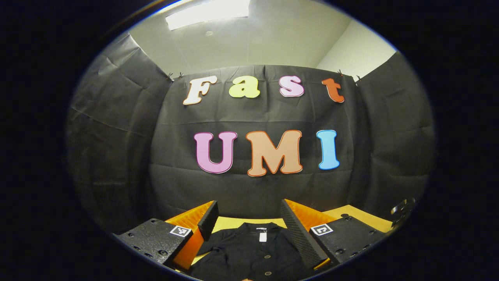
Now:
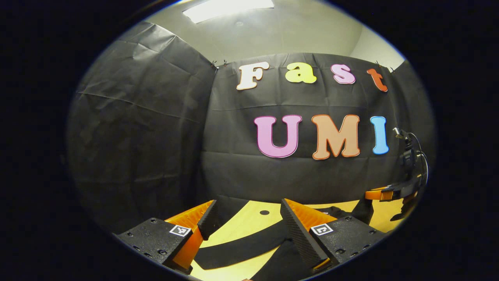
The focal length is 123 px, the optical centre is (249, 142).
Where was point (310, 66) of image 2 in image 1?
[256, 79]
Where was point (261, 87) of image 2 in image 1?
[204, 102]
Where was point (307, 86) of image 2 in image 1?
[249, 101]
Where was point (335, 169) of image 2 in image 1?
[274, 185]
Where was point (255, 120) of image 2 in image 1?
[195, 136]
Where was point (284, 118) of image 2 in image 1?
[220, 135]
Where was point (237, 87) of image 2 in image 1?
[183, 102]
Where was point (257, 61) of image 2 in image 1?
[208, 74]
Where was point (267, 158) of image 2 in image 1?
[206, 173]
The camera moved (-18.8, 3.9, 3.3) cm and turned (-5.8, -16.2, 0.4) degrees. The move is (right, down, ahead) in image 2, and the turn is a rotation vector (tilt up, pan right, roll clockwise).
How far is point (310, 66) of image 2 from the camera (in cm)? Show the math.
Same point in image 1: (256, 79)
Lens distortion: too large to triangulate
Estimated depth ≈ 69.2 cm
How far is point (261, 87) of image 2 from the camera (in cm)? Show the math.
Same point in image 1: (204, 102)
Lens distortion: too large to triangulate
Estimated depth ≈ 85.0 cm
